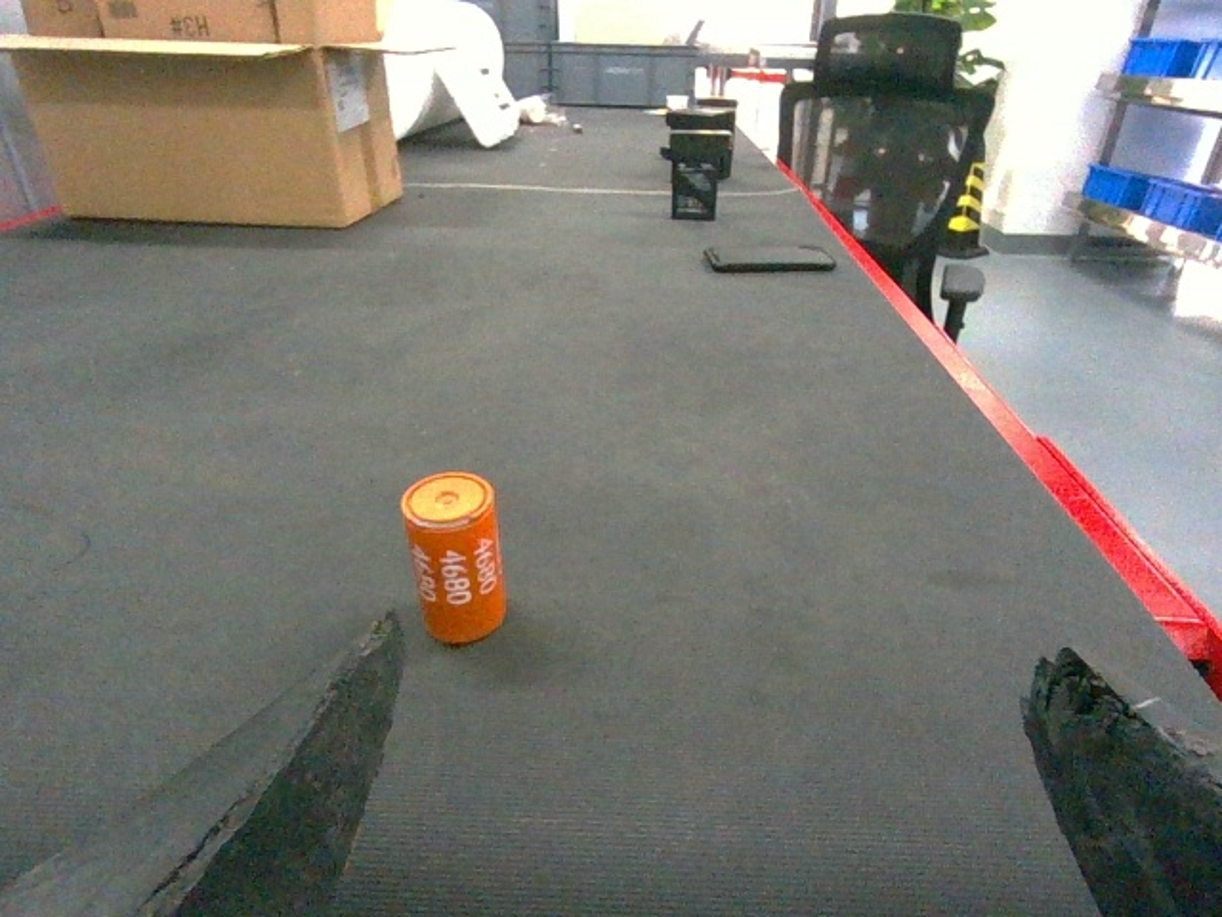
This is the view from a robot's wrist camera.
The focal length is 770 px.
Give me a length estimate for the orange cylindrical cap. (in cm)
I'd say 8.8 cm.

